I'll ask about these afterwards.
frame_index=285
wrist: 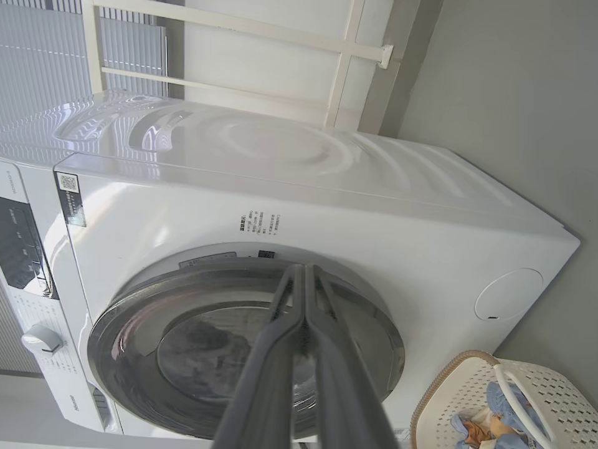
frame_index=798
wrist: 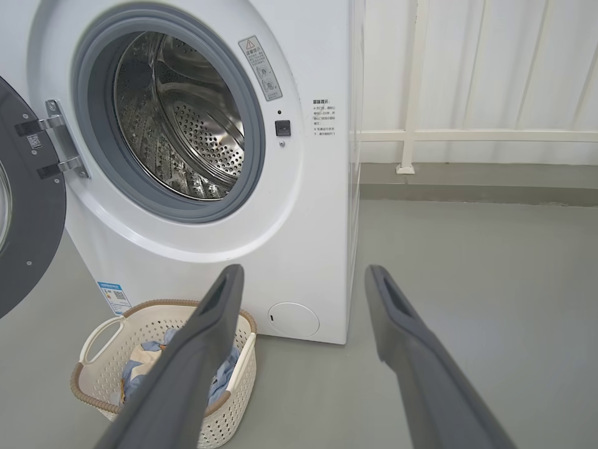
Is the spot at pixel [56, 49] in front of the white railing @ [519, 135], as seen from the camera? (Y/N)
Y

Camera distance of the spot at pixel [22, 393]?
586 millimetres

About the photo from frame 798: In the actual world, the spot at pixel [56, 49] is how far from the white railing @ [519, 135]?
1318 millimetres

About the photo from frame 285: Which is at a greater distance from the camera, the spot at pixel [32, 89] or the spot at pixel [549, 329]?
the spot at pixel [32, 89]

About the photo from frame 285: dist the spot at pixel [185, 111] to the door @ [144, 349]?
400 millimetres

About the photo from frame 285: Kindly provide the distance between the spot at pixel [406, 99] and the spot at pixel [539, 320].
739 millimetres

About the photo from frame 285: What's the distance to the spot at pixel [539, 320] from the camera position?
489 millimetres

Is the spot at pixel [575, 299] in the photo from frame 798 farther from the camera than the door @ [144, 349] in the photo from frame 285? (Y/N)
Y

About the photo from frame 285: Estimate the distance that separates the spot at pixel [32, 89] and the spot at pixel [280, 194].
1356 millimetres

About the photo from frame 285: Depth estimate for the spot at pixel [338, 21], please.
967 millimetres

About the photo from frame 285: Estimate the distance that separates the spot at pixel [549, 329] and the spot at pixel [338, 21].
981 millimetres

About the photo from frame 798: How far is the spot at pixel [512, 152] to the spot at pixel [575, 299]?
720 millimetres

